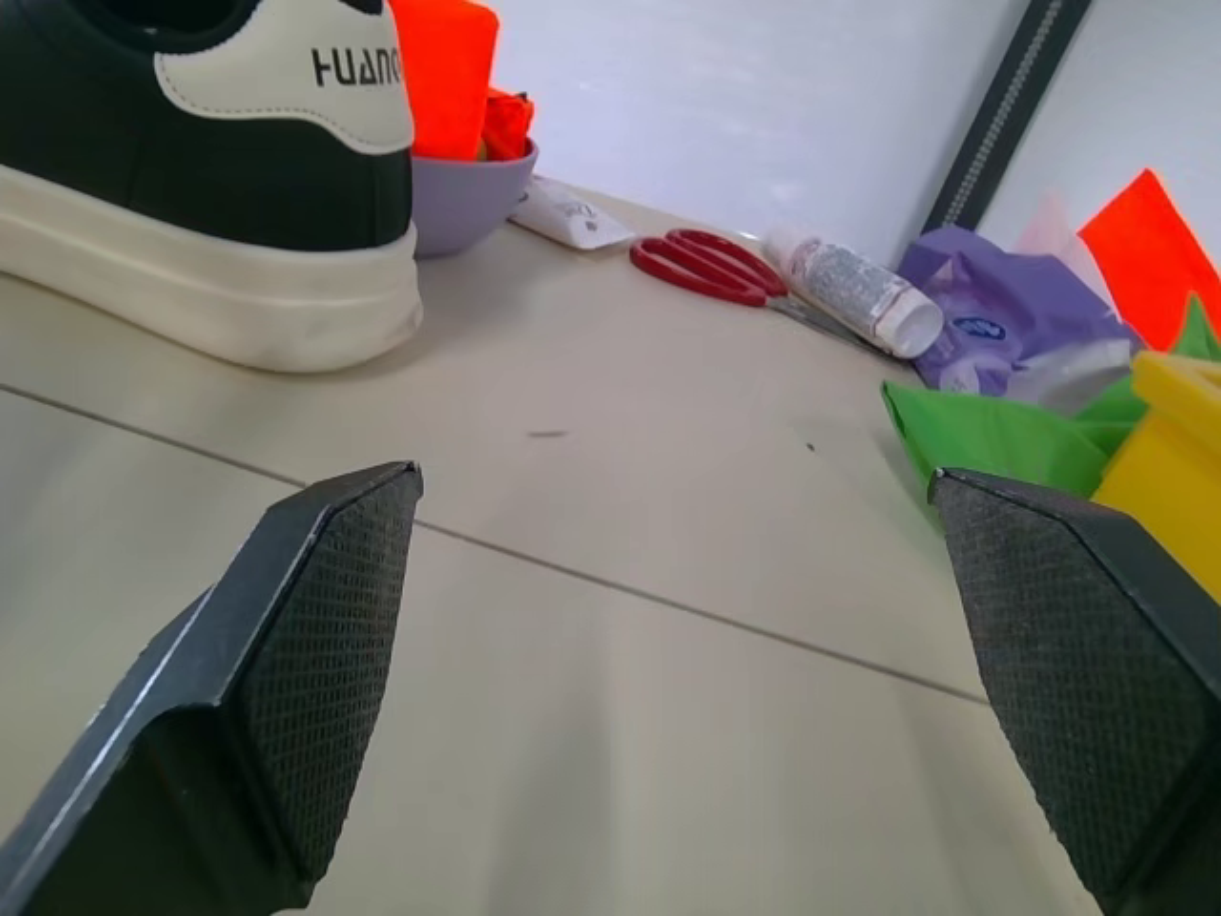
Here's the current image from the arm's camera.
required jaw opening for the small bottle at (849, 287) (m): 0.041
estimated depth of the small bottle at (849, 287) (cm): 44.0
